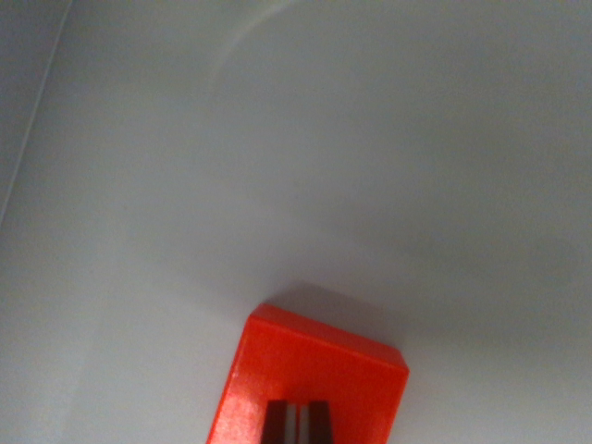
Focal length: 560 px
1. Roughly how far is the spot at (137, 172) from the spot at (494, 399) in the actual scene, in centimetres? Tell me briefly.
Going straight from the spot at (137, 172) to the spot at (494, 399) covers 12.3 centimetres.
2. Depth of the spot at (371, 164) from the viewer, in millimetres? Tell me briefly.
Along the camera's viewing axis, the spot at (371, 164) is 165 millimetres out.
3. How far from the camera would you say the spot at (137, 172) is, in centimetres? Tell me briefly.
From the lens, the spot at (137, 172) is about 16.9 centimetres away.
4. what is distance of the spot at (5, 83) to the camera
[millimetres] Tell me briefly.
From the lens, the spot at (5, 83) is about 162 millimetres away.
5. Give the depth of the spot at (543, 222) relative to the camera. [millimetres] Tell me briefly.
The distance from the camera to the spot at (543, 222) is 162 millimetres.
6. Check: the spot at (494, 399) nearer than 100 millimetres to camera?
no
